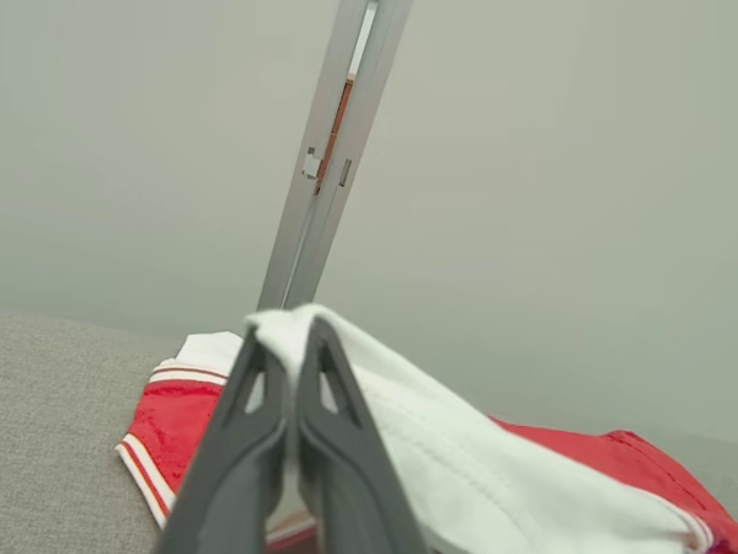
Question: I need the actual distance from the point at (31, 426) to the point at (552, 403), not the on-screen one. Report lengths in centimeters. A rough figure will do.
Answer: 82 centimeters.

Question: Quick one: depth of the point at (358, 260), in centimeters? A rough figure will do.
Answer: 82 centimeters.

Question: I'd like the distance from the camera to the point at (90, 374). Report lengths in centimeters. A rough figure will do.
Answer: 40 centimeters.

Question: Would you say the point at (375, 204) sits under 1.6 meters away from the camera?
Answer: Yes.

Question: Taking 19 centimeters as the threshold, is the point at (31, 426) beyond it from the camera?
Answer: Yes.

